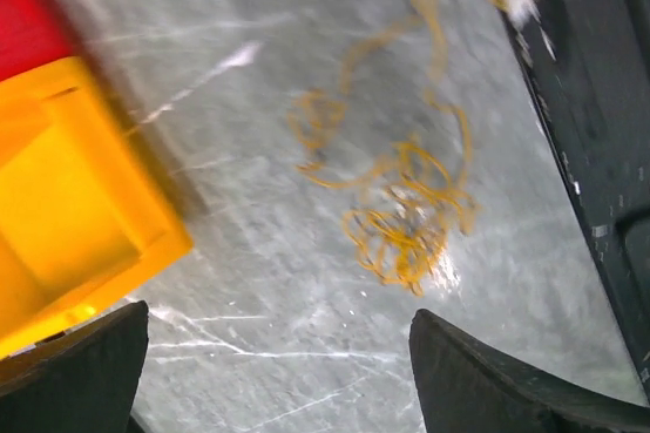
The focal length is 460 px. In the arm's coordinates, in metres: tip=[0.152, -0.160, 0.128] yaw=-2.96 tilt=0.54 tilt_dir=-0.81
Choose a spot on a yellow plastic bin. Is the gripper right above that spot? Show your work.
Yellow plastic bin: at (48, 222)
Spot straight below the gripper: (357, 208)
Gap right in the picture ≈ -0.220 m
Gap up in the picture ≈ -0.033 m
Picture right, in the arm's axes = (cos(yaw), sin(yaw)) = (cos(-2.96), sin(-2.96)) = (-0.984, -0.181)
Picture up, in the arm's axes = (-sin(yaw), cos(yaw)) = (0.181, -0.984)
Move = gap right · picture right + gap up · picture up = -0.220 · (-0.984, -0.181) + (-0.033) · (0.181, -0.984) = (0.211, 0.072) m
Goal = tip + move = (0.152, -0.160) + (0.211, 0.072) = (0.363, -0.088) m
Distance to move = √(0.211² + 0.072²) = 0.223 m
Lined up (within 0.02 m)? 0.223 ≥ 0.02, so no
